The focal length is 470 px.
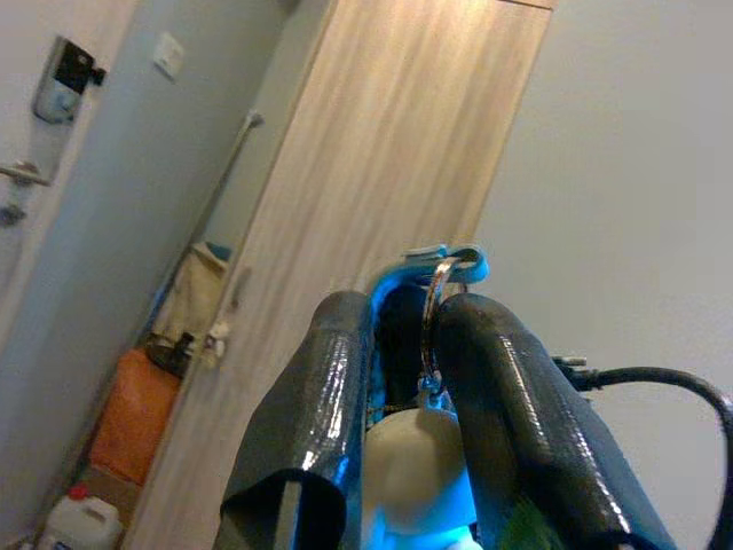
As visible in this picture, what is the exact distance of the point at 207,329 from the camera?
1.029 meters

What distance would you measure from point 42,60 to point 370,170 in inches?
25.32

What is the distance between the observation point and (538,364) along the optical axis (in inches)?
2.77

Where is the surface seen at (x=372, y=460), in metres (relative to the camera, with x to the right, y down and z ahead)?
(0.000, 0.035, 0.089)

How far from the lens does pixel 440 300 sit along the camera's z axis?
4.11 inches

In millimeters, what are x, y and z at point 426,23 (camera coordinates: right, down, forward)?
(112, -522, 971)

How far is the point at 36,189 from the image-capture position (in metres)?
0.917

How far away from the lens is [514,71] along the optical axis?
937 mm

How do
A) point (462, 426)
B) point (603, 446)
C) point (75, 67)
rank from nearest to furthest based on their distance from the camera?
point (603, 446)
point (462, 426)
point (75, 67)

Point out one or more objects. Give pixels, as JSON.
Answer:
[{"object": "key ring", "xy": [430, 313]}]

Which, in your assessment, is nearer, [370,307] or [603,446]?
[603,446]

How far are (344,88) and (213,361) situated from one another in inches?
25.49

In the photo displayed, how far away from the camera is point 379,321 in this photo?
0.348 feet

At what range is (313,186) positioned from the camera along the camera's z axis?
1.000m

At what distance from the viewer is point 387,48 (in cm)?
98.2

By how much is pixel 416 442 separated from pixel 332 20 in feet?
3.566

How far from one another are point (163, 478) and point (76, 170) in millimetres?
685

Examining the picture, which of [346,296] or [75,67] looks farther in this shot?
[75,67]
